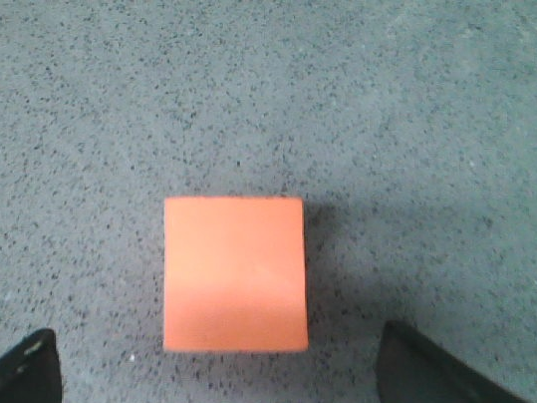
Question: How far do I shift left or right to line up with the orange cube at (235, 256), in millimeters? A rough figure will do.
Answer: 4 millimetres to the right.

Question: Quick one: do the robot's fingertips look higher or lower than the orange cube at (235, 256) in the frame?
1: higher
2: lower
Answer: 2

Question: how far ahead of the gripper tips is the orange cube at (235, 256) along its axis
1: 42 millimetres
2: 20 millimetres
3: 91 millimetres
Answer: 3

